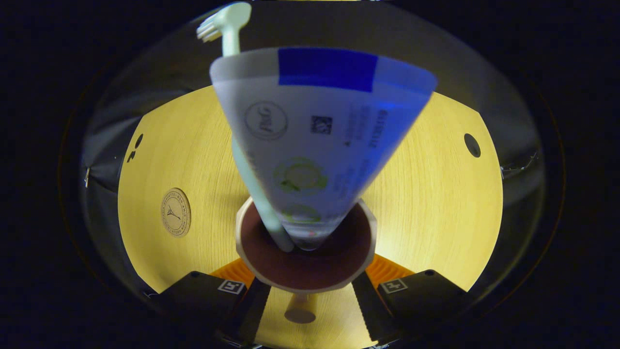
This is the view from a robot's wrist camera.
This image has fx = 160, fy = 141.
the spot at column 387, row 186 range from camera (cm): 17.3
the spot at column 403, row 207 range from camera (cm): 16.5
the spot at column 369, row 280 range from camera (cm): 7.3
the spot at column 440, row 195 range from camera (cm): 16.4
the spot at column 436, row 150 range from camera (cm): 18.1
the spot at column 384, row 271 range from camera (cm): 8.1
